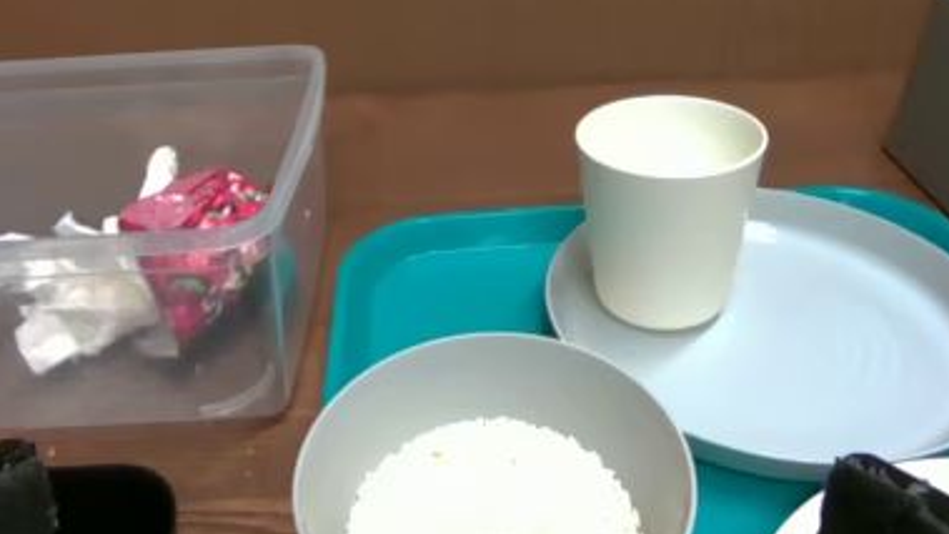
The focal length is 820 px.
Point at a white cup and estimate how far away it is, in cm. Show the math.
Pixel: (672, 146)
Endpoints: (672, 96), (672, 329)
Span in pixels = 329 - 96 = 233 px
True span ~ 10.1 cm
Depth = focal length * true span / span in pixels = 820 * 10.1 / 233 = 35.5 cm
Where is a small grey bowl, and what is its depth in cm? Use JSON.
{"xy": [482, 374], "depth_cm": 30.0}
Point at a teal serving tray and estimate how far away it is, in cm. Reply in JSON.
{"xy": [444, 274], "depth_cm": 41.0}
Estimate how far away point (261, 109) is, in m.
0.43
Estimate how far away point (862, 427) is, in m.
0.31
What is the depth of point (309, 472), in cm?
25.3
